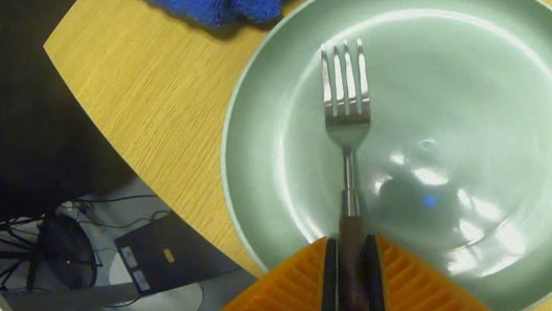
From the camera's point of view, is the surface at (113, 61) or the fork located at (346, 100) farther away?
The surface at (113, 61)
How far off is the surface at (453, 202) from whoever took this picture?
148 mm
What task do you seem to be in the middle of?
Picking up or placing a utensil
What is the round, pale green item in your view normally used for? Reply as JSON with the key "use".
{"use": "serving or holding food"}
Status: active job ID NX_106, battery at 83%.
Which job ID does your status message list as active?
NX_106
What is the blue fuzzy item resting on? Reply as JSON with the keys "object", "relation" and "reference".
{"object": "blue fuzzy item", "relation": "on", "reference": "table"}
